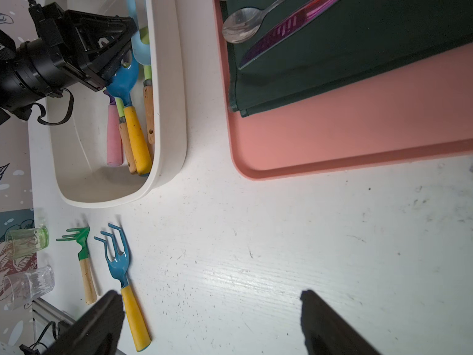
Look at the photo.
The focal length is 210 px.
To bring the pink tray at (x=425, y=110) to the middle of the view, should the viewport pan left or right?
Right.
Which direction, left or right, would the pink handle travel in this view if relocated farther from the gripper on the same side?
Left.
